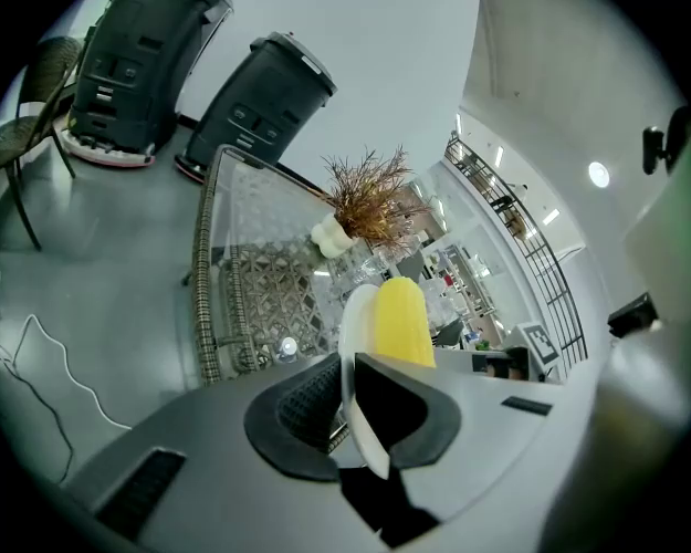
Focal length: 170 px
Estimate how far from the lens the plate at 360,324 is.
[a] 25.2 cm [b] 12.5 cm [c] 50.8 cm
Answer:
b
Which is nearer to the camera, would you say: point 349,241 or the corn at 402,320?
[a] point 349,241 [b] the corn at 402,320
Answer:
b
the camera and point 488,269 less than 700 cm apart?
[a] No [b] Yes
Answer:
b
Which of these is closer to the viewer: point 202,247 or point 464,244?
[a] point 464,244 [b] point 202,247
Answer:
b
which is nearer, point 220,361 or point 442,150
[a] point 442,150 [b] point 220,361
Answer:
b
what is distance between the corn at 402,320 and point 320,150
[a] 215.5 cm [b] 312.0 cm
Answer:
a
